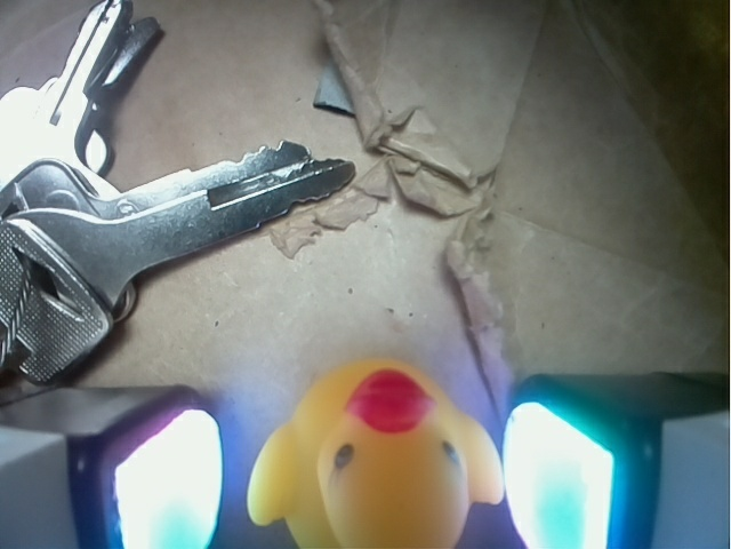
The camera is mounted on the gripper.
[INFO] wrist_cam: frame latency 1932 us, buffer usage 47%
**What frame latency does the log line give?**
1932 us

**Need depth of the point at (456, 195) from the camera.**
It's about 68 millimetres away.

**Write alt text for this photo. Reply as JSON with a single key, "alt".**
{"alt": "Metal keys and a yellow rubber duck on creased brown paper, with a glowing light on each side of the duck"}

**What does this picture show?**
A yellow rubber duck with a red beak sits between two brightly lit gripper fingers, with a bunch of silver keys lying on wrinkled brown paper.

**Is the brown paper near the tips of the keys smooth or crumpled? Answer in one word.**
Crumpled

